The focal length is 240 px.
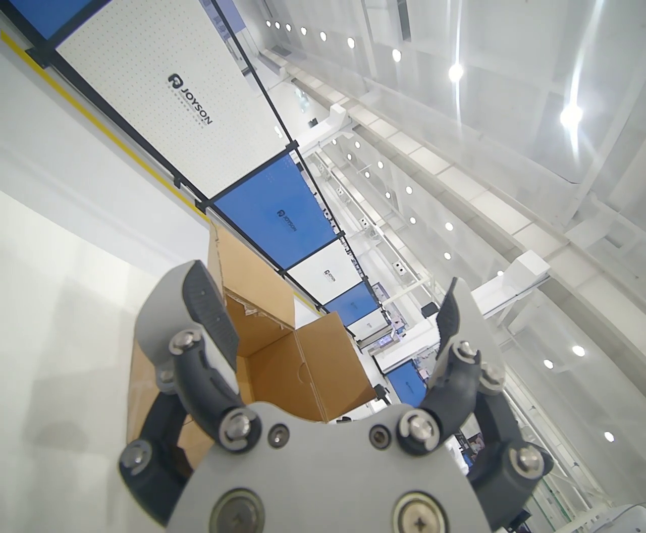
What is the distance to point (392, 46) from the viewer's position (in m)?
7.840

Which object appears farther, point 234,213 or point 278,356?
point 234,213

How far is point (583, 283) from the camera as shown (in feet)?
18.592

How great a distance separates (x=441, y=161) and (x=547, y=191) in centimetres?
342.5

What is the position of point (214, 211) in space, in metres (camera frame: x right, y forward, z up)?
(-1.246, 2.581, 0.599)

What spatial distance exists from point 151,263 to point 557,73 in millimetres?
8844

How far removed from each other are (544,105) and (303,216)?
748.7cm

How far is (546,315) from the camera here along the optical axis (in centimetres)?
753.2

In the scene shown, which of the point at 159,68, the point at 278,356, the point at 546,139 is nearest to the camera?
the point at 278,356

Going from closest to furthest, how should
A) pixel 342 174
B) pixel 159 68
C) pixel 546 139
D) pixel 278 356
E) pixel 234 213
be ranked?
pixel 278 356 < pixel 159 68 < pixel 234 213 < pixel 546 139 < pixel 342 174

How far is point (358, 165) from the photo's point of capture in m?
11.795

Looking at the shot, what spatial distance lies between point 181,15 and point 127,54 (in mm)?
467

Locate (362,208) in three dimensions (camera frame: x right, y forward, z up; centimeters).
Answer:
(154.4, 1127.4, 269.1)

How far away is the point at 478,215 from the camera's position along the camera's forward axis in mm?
8163

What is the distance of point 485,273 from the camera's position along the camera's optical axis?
8739 mm

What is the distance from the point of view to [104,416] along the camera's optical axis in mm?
295

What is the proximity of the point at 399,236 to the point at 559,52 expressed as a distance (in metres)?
7.424

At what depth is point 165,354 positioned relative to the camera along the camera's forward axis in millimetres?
109

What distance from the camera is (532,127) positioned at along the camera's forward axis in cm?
634.9

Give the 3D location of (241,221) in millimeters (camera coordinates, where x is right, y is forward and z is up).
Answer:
(-1009, 2777, 517)

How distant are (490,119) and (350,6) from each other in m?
6.486

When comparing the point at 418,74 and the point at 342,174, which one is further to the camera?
the point at 342,174

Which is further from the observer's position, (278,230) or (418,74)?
(418,74)
